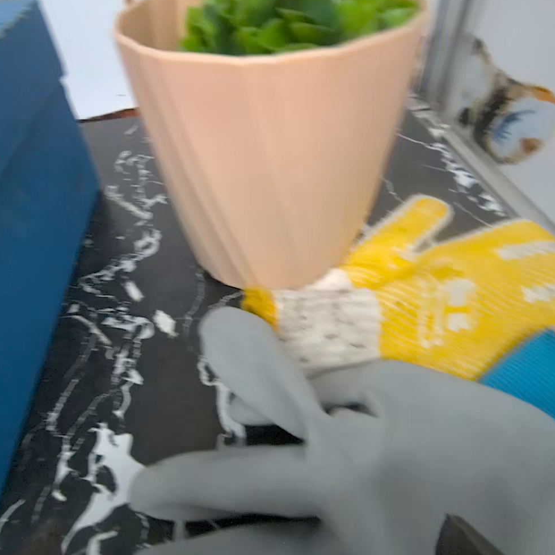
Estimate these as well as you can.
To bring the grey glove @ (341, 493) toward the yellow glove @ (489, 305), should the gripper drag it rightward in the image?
Yes
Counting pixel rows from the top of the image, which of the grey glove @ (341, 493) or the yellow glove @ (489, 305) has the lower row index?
The yellow glove
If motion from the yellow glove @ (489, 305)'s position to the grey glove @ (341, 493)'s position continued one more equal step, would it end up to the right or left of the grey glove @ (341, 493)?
Left
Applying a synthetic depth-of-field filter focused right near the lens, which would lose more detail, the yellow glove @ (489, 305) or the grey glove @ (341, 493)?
The yellow glove
